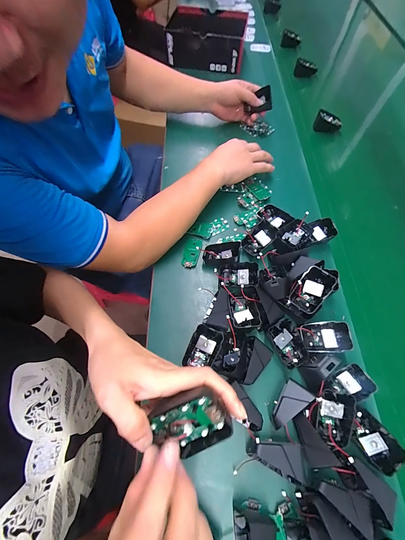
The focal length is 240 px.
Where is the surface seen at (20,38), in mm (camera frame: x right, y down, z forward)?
(-118, -151, 154)

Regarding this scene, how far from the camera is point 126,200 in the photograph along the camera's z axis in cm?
61.8

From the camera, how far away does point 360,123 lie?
55.28 inches

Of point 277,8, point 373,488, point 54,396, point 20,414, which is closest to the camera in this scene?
point 20,414

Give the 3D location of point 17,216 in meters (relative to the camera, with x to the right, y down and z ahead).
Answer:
(-0.219, -0.064, 0.281)

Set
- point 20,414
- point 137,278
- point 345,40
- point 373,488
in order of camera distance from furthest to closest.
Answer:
point 345,40
point 137,278
point 373,488
point 20,414

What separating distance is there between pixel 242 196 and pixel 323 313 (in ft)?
0.955

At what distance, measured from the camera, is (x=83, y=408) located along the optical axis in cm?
28.0

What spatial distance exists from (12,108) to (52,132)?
0.133 meters

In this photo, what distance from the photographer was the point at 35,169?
0.305 metres

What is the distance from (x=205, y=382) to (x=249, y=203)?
411mm

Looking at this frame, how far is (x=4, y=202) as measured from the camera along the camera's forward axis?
0.885 feet

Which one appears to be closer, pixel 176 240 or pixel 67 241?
pixel 67 241

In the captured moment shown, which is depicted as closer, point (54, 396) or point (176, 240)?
point (54, 396)

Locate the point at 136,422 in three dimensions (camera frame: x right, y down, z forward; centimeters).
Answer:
(-4.9, 11.3, 17.5)

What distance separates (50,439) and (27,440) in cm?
2.0

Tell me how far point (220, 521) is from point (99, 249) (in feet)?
1.295

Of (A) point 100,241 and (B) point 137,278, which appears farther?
(B) point 137,278

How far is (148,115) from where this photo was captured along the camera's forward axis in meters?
1.112

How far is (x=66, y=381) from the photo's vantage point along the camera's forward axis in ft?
0.853

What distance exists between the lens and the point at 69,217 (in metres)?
0.324

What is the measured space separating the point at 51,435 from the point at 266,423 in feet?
0.876

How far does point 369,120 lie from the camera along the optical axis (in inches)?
53.21
